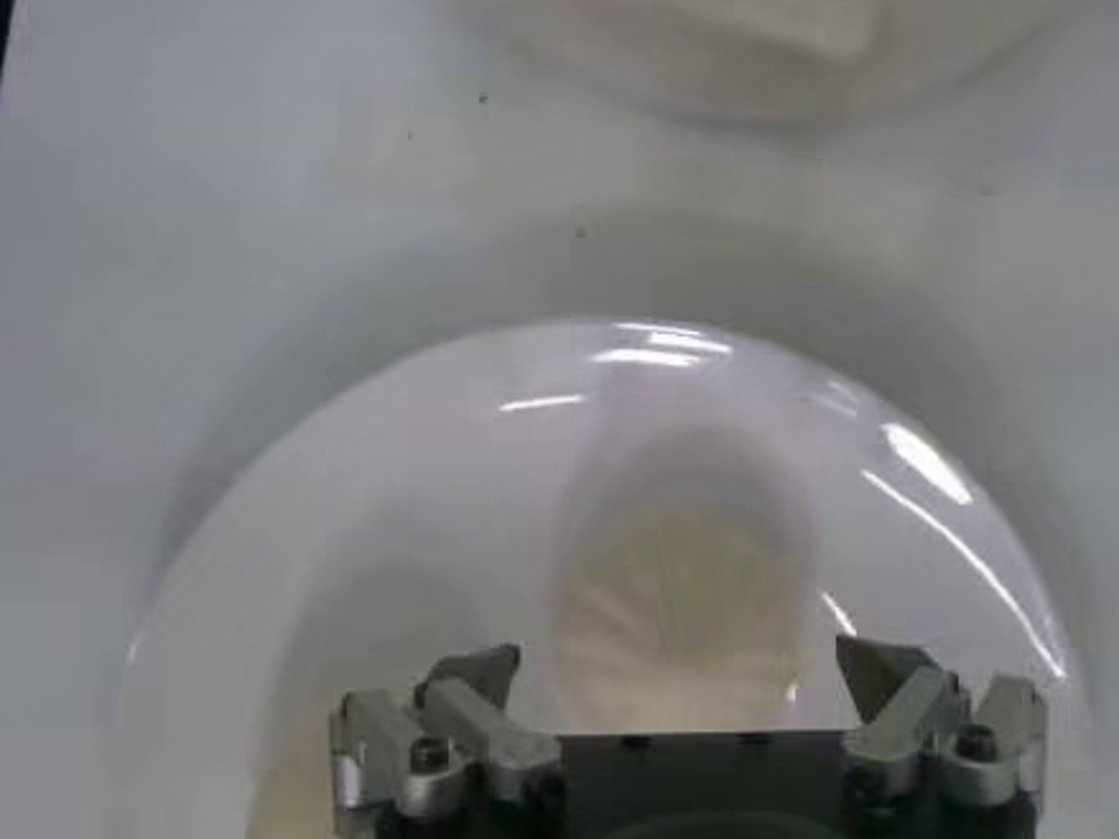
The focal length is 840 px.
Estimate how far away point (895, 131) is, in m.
0.313
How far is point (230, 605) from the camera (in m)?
0.265
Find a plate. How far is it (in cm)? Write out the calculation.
Pixel: (439, 524)
Opposite edges: (143, 626), (1058, 624)
Span in pixels = √((1058 - 143)² + (626 - 624)²) = 915 px
Real span ≈ 29.3 cm
Depth = focal length × real span / span in pixels = 840 × 29.3 / 915 = 26.9 cm
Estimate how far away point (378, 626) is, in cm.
28.0
